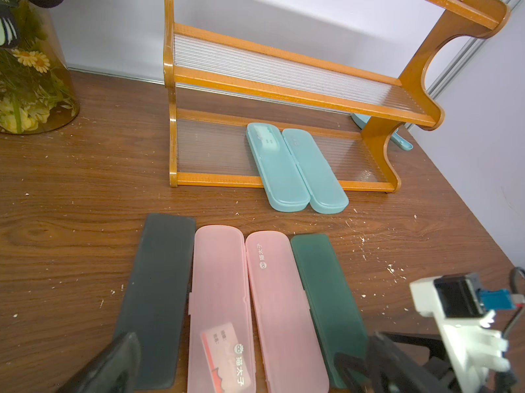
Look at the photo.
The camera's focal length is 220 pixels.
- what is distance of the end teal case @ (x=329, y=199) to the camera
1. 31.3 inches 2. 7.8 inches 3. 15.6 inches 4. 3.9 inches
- 3. 15.6 inches
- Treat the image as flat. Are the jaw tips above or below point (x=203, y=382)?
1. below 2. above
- 2. above
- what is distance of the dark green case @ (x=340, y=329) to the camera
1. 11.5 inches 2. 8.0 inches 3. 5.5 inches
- 1. 11.5 inches
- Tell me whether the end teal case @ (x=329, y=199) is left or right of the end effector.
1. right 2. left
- 1. right
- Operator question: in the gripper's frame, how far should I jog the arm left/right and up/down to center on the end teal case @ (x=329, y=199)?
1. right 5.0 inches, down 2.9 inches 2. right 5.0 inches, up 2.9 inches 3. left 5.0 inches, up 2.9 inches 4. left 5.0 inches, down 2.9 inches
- 1. right 5.0 inches, down 2.9 inches
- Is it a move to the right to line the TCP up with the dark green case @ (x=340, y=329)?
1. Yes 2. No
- 1. Yes
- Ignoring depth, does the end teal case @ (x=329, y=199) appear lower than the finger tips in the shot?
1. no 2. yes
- 1. no
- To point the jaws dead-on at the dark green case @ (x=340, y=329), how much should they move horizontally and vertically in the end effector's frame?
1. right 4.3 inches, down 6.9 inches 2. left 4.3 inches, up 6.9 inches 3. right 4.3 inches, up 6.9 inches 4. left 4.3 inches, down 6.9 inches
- 1. right 4.3 inches, down 6.9 inches
